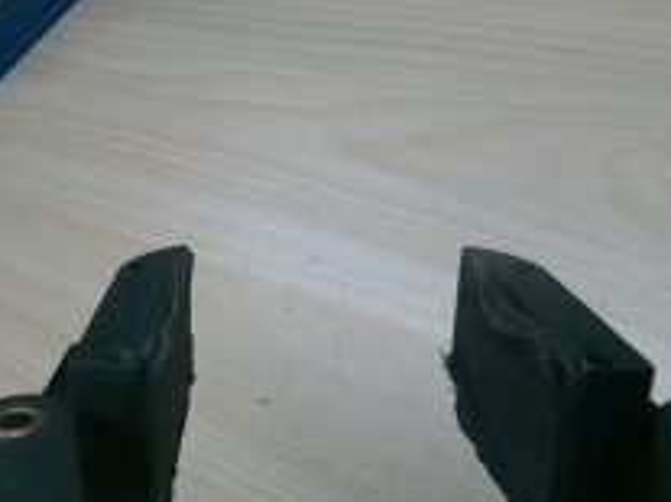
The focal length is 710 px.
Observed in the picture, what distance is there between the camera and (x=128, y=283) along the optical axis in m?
0.087

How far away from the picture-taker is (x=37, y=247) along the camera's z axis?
0.222 meters

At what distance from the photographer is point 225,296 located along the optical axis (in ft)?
0.641

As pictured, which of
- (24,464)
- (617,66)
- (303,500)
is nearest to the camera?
(24,464)

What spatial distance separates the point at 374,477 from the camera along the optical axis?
6.18 inches

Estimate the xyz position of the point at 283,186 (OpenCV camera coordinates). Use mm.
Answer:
(-16, -20, 216)

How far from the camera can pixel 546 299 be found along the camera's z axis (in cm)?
8.4

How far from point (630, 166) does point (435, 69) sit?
0.232ft

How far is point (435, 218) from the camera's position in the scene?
198 mm

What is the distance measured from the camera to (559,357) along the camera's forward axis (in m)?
0.074

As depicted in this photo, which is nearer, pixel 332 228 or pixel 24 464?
pixel 24 464

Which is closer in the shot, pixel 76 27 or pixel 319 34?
pixel 319 34

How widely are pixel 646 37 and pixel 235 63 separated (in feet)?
0.447

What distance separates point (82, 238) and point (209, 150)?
5.1 cm

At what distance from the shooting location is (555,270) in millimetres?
181

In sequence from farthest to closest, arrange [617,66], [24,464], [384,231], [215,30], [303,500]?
[215,30] → [617,66] → [384,231] → [303,500] → [24,464]

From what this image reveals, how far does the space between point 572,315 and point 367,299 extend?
107 mm

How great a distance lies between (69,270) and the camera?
0.213 meters

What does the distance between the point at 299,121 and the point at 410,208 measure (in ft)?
0.182

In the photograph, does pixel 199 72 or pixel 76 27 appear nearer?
pixel 199 72

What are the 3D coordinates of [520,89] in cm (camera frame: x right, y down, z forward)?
(5.6, -4.9, 22.2)

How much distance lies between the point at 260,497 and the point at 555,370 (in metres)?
0.103

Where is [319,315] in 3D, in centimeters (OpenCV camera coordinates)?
(-0.5, 1.7, 18.6)
